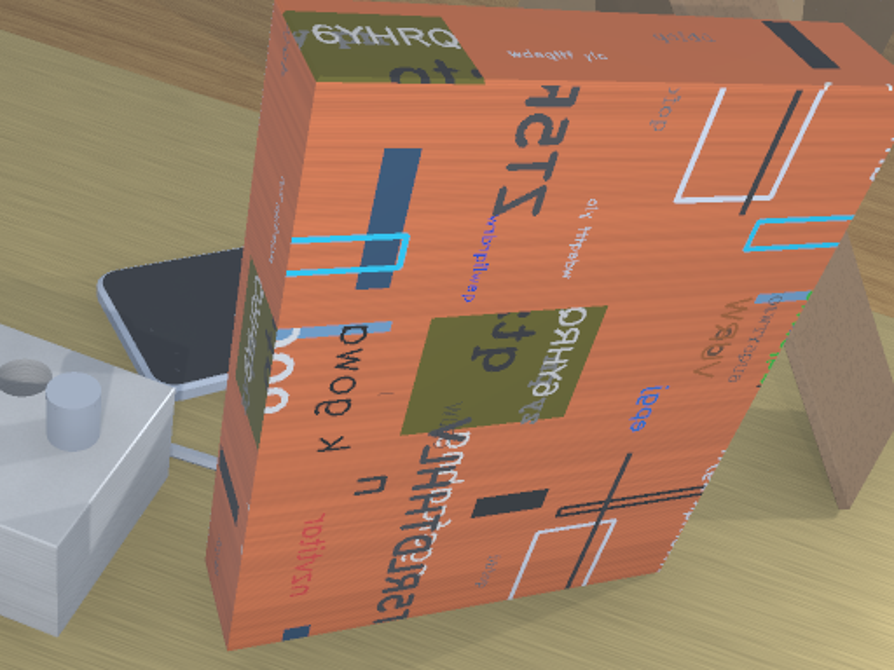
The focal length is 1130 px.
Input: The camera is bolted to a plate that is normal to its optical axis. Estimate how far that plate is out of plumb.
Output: 39 deg
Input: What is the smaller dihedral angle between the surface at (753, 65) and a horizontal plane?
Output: 0 deg
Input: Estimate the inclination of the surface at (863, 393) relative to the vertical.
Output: 42 deg
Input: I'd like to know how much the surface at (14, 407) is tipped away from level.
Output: 0 deg
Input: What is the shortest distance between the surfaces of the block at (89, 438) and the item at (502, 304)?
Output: 2.7 cm
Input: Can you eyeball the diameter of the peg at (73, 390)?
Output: 1.5 cm
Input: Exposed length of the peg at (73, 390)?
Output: 1.8 cm
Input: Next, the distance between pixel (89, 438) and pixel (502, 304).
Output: 13.5 cm
